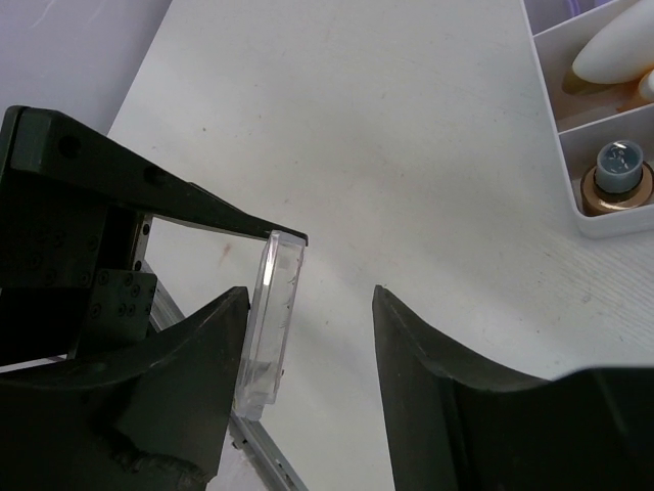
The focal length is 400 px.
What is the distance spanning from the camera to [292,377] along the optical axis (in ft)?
1.342

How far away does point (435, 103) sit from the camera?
367 mm

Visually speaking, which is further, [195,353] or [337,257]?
[337,257]

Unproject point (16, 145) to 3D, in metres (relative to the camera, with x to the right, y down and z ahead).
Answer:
(-0.101, -0.034, 0.129)

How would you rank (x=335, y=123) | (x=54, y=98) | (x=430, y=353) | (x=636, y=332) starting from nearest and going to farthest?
(x=430, y=353) < (x=636, y=332) < (x=335, y=123) < (x=54, y=98)

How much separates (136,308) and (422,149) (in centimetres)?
27.7

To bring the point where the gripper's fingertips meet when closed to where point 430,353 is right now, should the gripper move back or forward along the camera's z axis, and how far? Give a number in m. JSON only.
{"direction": "back", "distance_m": 0.064}

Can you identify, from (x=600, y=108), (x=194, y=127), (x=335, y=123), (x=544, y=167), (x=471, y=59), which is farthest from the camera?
(x=194, y=127)

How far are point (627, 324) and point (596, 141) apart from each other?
128mm

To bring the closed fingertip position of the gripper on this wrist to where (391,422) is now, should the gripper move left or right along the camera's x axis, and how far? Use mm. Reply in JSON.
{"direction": "right", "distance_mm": 24}

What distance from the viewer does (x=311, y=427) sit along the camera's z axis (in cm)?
38.7

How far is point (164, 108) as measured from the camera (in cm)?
62.4

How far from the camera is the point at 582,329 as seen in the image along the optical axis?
0.278m

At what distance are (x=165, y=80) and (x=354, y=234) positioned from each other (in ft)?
1.488

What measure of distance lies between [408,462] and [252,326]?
0.083m

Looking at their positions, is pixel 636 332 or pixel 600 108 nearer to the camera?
pixel 600 108

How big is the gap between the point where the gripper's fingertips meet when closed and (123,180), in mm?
84

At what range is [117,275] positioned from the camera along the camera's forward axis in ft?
0.614

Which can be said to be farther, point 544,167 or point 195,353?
point 544,167

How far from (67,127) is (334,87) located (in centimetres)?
34.8

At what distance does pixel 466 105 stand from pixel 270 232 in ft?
0.818

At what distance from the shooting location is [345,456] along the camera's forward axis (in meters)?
0.363

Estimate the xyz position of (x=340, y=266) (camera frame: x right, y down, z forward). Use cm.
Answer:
(1.3, 1.5, 39.8)

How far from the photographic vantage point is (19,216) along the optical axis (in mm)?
135

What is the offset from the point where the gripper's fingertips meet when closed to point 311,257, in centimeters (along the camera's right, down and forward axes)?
(-1.1, -1.0, 27.0)

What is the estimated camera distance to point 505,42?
0.340m

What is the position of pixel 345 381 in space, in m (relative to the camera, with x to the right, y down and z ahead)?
(0.017, 0.121, 0.375)
